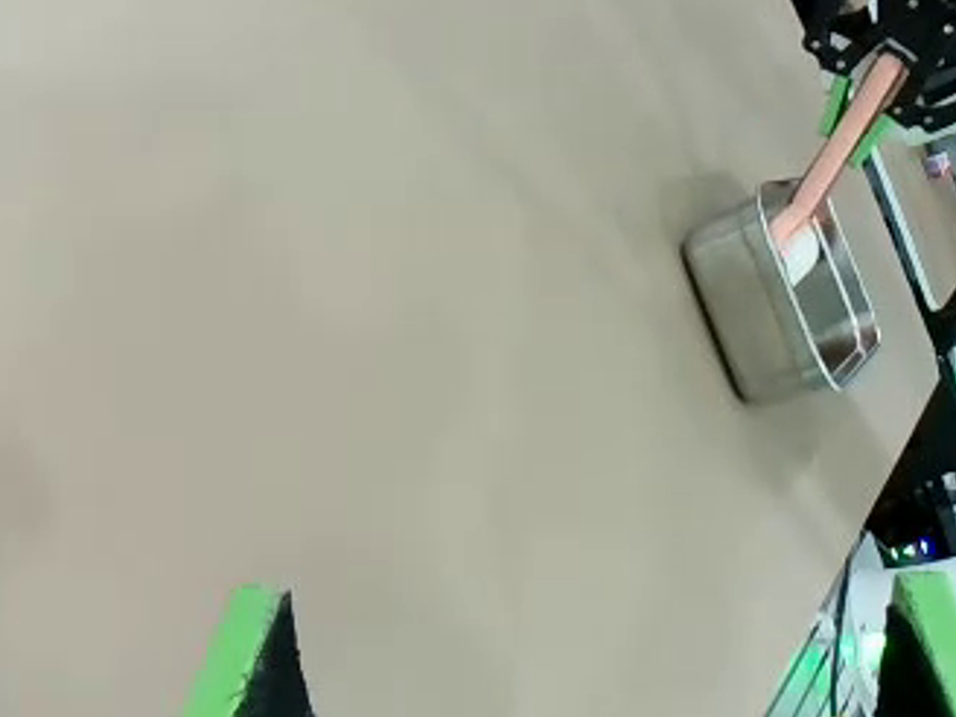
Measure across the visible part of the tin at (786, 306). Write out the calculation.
Physical size ≈ 11.2 cm
Opposite edges: (744, 198), (818, 388)
Apparent size = √((818 − 744)² + (388 − 198)²) = 204 px
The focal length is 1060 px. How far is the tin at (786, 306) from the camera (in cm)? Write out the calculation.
Depth = focal length × physical size ÷ apparent size = 1060 × 11.2 ÷ 204 = 58.2 cm
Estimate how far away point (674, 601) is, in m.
0.455
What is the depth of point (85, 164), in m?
0.264
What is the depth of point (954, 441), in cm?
204.4
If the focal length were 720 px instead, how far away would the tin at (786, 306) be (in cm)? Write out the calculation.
Depth = focal length × physical size ÷ apparent size = 720 × 11.2 ÷ 204 = 39.5 cm
